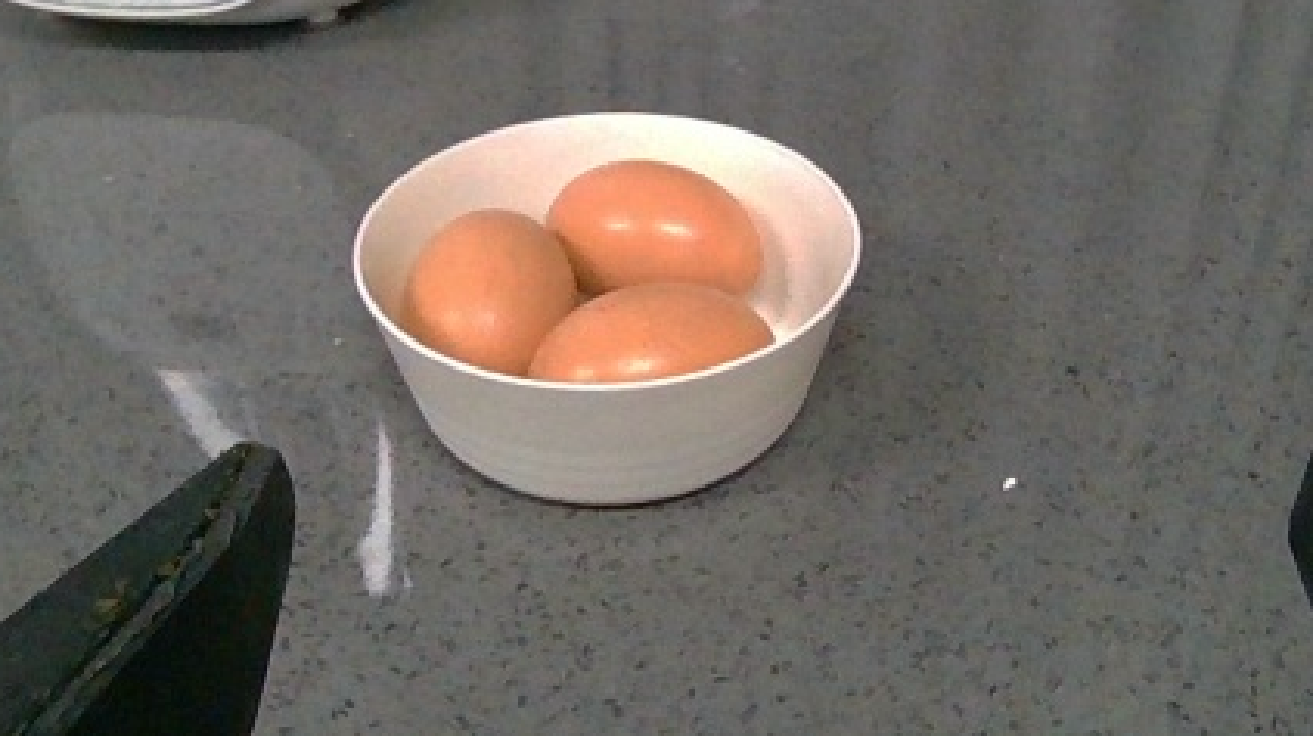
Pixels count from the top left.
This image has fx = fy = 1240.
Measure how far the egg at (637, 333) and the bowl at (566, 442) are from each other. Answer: Around 1.1 in.
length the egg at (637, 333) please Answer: Around 1.9 in.
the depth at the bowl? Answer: Around 10.2 in.
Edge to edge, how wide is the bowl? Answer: Around 4.4 in.
